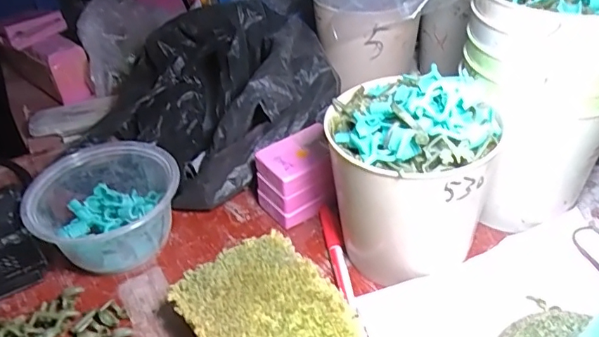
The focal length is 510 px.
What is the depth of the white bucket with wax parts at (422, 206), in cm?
35.4
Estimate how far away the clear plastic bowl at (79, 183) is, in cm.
41.2
